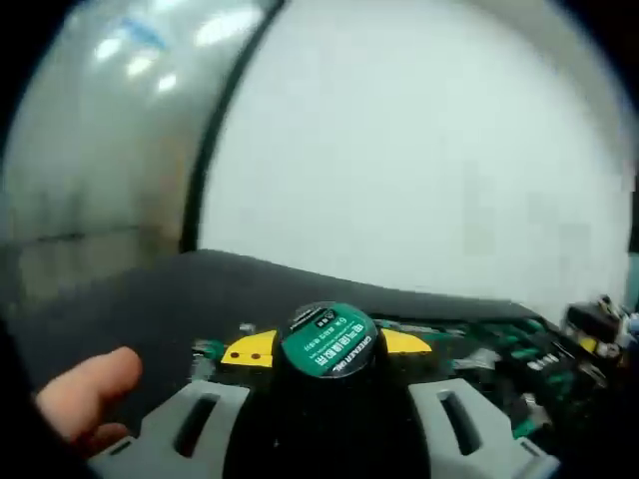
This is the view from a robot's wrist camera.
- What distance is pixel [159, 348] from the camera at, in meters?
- about 0.177 m
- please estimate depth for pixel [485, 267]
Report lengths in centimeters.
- about 57.4 cm
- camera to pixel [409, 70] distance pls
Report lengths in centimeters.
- about 50.6 cm
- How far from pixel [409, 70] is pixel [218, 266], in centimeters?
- about 87.3 cm
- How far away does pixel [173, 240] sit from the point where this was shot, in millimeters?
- about 576 mm
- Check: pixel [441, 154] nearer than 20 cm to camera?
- nope
